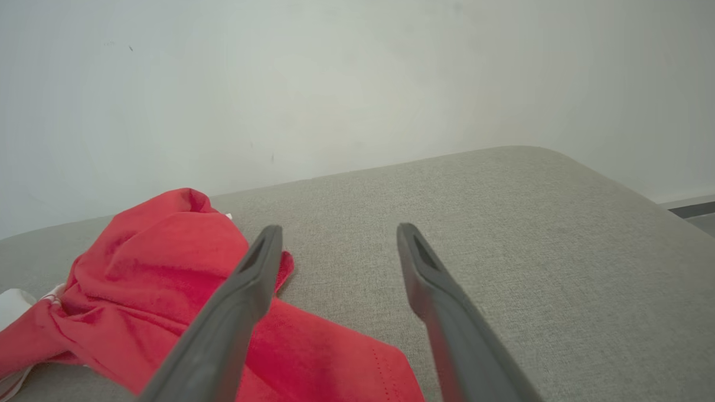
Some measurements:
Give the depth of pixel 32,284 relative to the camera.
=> 0.301m
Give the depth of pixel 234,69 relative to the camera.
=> 0.544m
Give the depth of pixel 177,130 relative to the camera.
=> 0.586m
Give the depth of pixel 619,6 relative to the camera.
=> 0.520m
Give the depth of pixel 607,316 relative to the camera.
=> 0.181m
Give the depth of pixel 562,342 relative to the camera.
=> 0.171m
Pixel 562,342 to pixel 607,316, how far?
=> 0.040m
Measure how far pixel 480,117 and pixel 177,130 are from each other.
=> 0.610m
